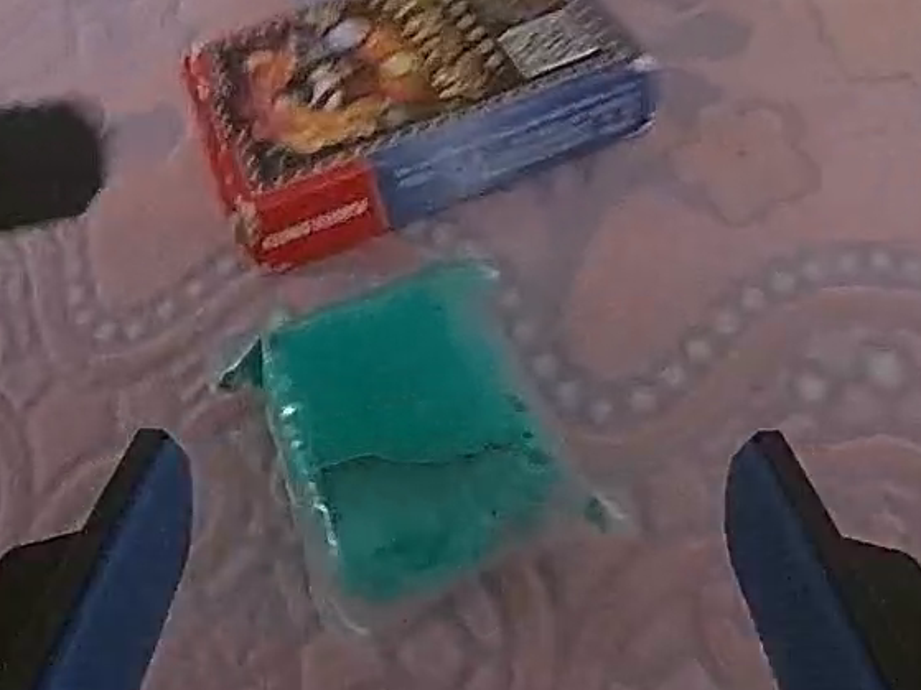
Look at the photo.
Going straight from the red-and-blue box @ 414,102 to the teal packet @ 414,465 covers 0.081 meters.
